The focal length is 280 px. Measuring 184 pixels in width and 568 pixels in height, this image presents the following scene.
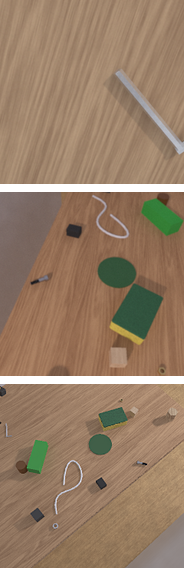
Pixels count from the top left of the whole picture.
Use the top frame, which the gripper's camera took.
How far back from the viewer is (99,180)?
192mm

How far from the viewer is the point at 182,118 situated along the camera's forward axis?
175 mm

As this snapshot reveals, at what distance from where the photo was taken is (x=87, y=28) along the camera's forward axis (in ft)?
0.525

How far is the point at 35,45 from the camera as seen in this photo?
165 millimetres

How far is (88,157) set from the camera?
18.7 cm

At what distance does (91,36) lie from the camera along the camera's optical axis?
0.161 m

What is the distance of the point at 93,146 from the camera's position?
0.184 meters

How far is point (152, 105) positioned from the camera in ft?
0.568

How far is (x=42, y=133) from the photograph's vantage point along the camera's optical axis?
7.19 inches

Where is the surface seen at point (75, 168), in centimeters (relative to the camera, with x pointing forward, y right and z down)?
(19.0, -1.1, 5.1)

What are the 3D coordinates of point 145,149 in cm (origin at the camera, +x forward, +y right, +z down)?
(18.3, 3.5, 3.7)

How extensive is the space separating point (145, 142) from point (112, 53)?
62 mm

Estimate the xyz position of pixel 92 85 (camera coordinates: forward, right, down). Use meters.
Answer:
(0.171, 0.000, -0.004)
